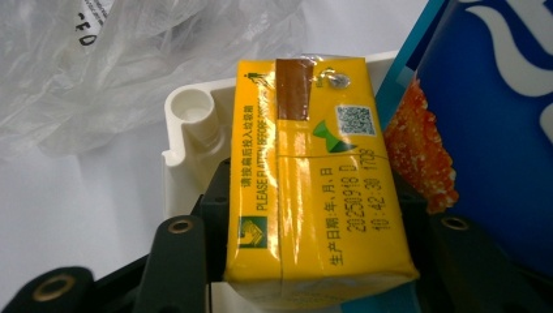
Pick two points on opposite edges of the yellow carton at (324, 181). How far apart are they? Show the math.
Physical size ≈ 4.2 cm
Edges: (229, 187), (393, 178)
Apparent size = √((393 − 229)² + (187 − 178)²) = 164 px
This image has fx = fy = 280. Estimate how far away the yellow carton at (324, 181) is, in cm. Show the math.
Distance = focal length × physical size ÷ apparent size = 280 × 4.2 ÷ 164 = 7.2 cm
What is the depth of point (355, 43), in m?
0.26
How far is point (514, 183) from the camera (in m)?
0.06
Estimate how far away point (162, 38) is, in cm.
13.0
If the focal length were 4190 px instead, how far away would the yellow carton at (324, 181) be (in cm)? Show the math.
Distance = focal length × physical size ÷ apparent size = 4190 × 4.2 ÷ 164 = 107.3 cm
